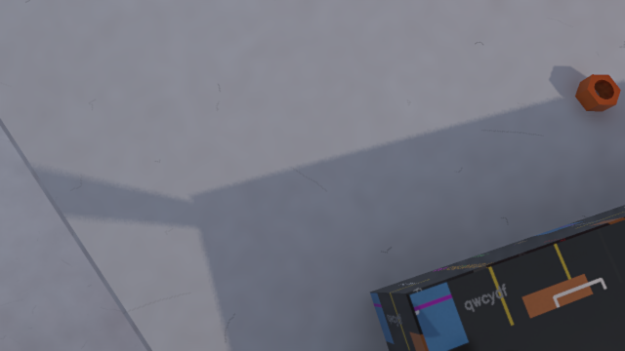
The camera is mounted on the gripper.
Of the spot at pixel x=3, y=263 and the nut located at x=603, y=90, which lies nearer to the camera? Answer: The nut located at x=603, y=90
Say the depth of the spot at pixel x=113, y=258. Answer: 6.5 in
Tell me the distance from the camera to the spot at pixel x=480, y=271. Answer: 5.5 in
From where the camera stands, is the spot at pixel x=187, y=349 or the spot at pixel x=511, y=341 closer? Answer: The spot at pixel x=511, y=341
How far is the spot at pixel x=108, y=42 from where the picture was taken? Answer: 7.4 in
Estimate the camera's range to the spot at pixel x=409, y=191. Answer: 7.5 in
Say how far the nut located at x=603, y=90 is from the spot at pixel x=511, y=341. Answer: 5.9 in
